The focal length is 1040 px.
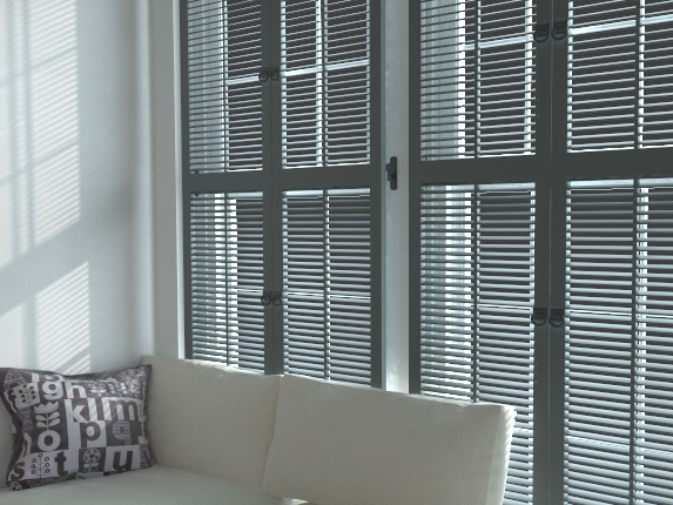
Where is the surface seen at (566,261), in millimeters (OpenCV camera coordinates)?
(542, 21, 2468)

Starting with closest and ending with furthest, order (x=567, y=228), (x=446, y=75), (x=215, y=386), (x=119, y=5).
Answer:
(x=567, y=228) → (x=446, y=75) → (x=215, y=386) → (x=119, y=5)

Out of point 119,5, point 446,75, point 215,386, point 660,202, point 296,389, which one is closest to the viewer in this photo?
point 660,202

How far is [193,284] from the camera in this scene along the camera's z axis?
3413 millimetres

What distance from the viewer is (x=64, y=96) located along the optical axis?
330 cm

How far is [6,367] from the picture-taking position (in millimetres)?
3163

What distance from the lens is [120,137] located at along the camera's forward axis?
3.46m

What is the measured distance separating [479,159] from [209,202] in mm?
1136

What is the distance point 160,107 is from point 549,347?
168cm

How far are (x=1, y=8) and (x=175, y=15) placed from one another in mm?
586

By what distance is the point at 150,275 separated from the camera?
3562 mm

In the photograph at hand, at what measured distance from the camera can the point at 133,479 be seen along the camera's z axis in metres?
3.10

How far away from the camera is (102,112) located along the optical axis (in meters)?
3.41

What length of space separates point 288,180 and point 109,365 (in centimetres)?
92

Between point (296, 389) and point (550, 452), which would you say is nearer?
point (550, 452)

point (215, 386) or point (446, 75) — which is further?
point (215, 386)

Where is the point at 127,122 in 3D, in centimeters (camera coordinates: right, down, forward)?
(-70, -43, 348)

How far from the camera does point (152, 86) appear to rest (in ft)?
11.7

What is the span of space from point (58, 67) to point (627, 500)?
2.13 metres

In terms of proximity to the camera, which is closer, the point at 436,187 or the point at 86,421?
the point at 436,187

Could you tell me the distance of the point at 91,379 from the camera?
3301 mm

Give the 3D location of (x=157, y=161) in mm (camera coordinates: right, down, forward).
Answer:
(-610, -310, 3558)

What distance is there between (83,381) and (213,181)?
75 centimetres
